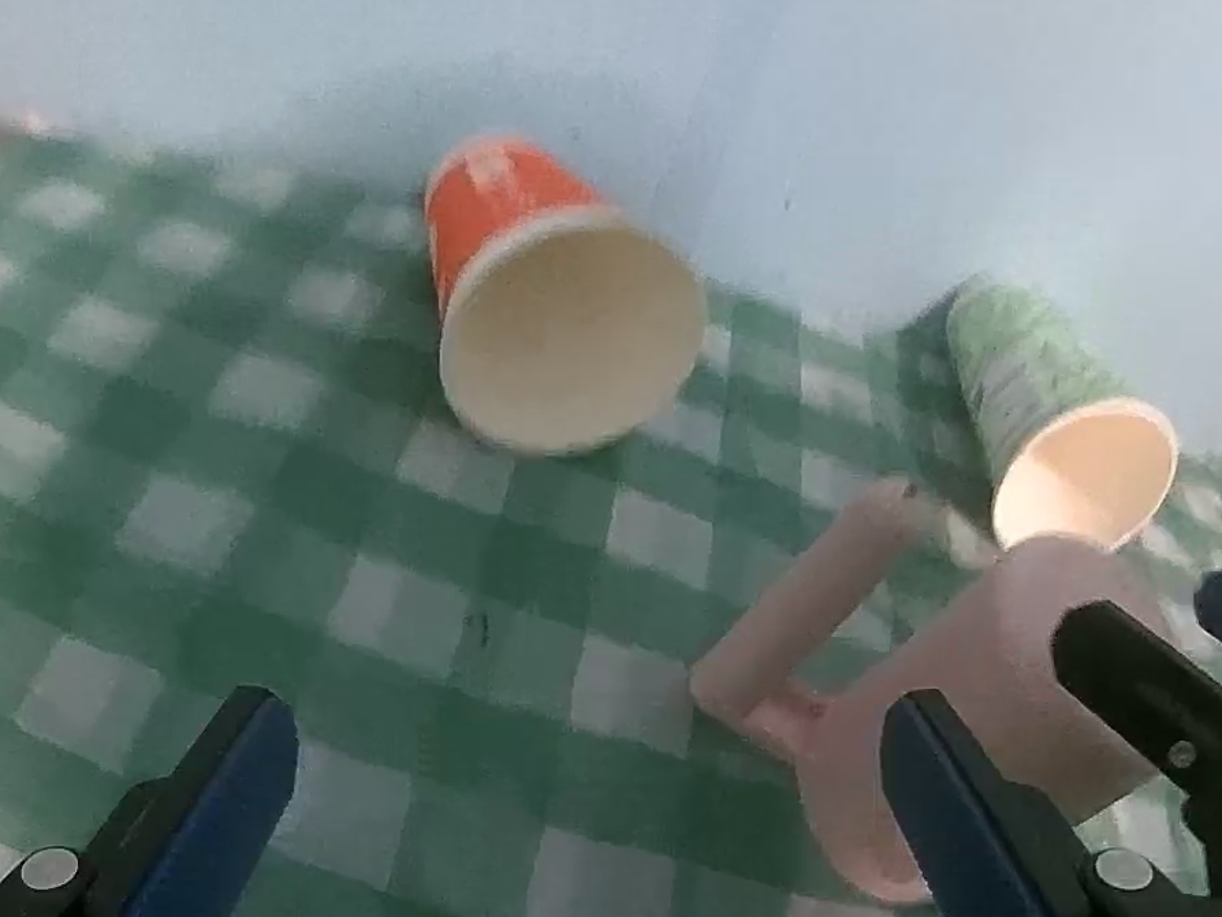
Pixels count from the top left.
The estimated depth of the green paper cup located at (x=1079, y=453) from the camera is 34.2 cm.
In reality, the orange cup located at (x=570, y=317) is 10.4 cm wide.
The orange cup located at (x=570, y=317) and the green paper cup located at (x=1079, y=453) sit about 25.0 cm from each other.
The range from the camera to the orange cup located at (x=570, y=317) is 26.7 cm.
